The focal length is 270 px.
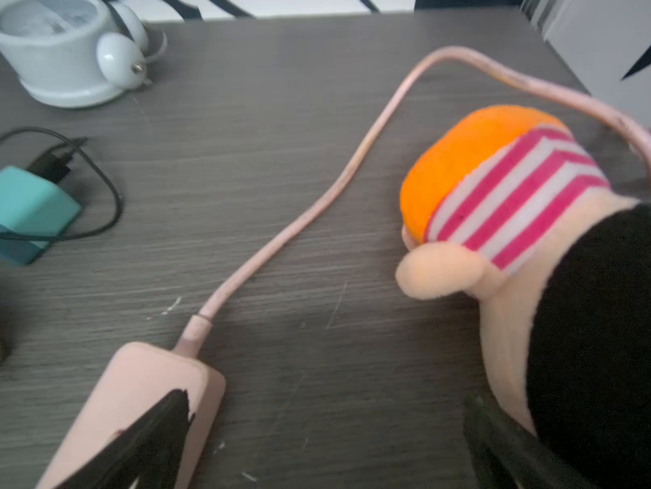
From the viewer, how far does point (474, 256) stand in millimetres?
110

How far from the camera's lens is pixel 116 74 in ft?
0.732

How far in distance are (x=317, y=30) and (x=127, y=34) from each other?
0.605 ft

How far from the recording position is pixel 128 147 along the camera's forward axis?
0.221 m

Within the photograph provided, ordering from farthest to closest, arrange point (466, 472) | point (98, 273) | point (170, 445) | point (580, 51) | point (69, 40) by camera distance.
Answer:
point (580, 51) > point (69, 40) > point (98, 273) > point (466, 472) > point (170, 445)

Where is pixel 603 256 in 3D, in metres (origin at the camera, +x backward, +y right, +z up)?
(-0.081, 0.086, -0.004)

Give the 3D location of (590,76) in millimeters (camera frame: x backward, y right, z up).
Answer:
(-284, 286, 168)

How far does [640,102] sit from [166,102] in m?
0.432

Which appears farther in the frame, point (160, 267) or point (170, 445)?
point (160, 267)

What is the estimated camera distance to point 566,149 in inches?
4.18

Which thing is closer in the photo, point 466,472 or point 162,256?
point 466,472

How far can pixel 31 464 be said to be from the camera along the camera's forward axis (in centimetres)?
12.6

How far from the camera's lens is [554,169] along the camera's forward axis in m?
0.102

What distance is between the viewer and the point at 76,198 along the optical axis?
0.648ft

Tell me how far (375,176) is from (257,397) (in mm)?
147

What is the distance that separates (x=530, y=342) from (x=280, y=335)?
11.1 centimetres

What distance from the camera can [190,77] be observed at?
26.5cm
